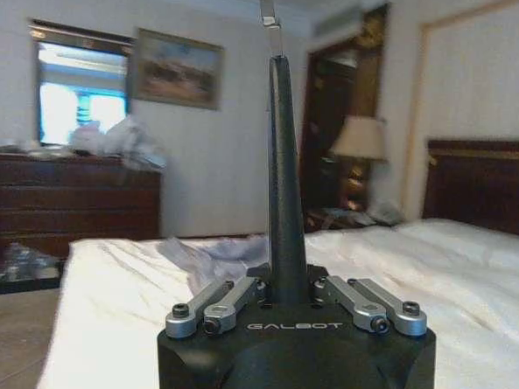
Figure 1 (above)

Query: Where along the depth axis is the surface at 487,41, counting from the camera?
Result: 2.02 m
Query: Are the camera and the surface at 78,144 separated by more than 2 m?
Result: yes
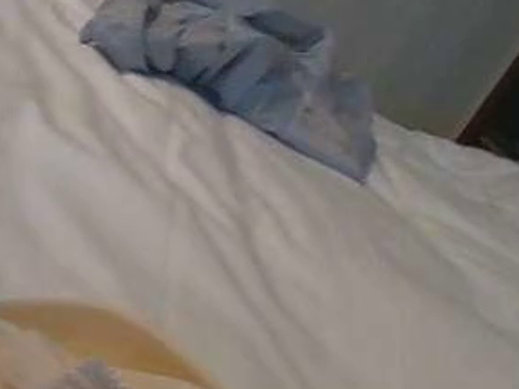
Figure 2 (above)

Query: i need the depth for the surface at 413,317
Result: 0.60 m
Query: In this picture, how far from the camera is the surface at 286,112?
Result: 0.92 m
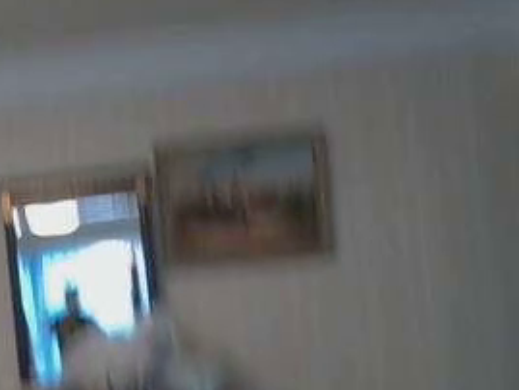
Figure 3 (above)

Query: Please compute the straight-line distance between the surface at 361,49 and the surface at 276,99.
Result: 0.46 m
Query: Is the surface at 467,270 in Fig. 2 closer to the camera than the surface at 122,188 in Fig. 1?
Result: yes
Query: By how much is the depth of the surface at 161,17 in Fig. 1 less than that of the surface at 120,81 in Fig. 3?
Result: 0.58 m
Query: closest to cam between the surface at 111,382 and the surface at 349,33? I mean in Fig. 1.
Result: the surface at 111,382
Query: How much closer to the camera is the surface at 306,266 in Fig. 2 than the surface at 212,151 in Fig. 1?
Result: 2.96 m
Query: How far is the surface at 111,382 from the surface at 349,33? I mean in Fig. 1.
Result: 3.32 m
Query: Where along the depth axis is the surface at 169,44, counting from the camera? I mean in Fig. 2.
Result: 0.83 m
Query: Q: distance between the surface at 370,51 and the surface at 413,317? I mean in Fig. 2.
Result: 3.07 m
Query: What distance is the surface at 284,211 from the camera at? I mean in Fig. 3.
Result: 3.64 m
